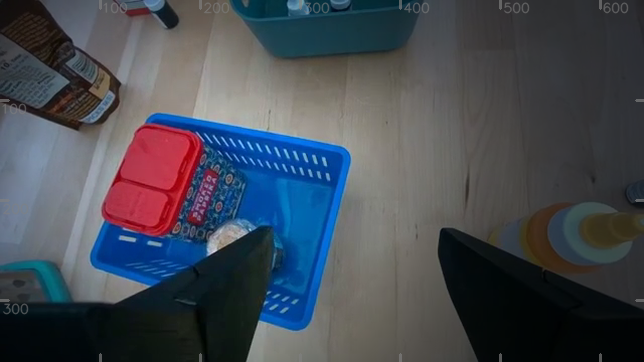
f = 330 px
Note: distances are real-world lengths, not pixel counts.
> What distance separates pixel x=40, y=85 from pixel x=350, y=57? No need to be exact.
257 millimeters.
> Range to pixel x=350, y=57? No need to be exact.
293 millimeters.
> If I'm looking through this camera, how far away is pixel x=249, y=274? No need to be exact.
82 millimeters.
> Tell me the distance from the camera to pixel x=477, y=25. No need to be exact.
283 millimeters.
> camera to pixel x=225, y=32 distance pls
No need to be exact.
321 millimeters.
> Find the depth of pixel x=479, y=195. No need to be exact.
244 millimeters.
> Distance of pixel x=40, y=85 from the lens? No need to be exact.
259 millimeters.
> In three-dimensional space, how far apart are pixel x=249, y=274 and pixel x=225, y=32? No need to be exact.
306 millimeters.
